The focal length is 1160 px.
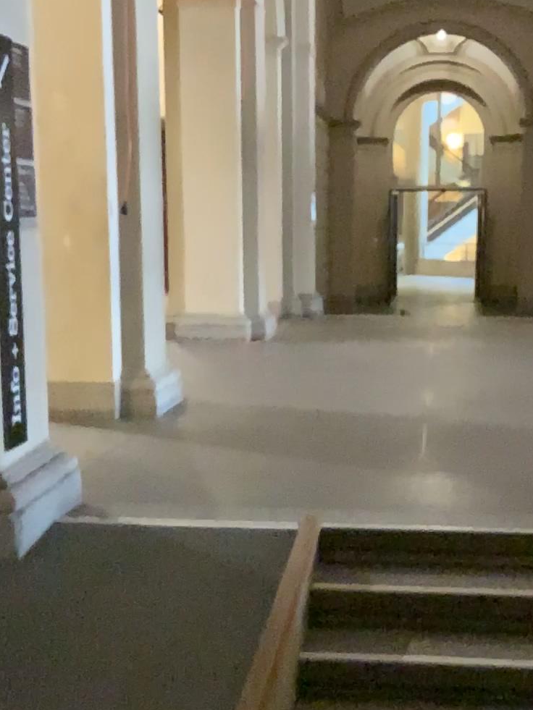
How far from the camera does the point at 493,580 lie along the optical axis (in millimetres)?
4254

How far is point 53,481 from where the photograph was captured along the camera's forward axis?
4.44m

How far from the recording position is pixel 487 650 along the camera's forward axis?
3935 millimetres

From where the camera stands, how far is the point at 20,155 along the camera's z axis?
174 inches

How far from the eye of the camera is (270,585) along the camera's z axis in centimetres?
388

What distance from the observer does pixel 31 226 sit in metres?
4.54

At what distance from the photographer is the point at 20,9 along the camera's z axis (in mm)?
4367

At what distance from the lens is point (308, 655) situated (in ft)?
13.2
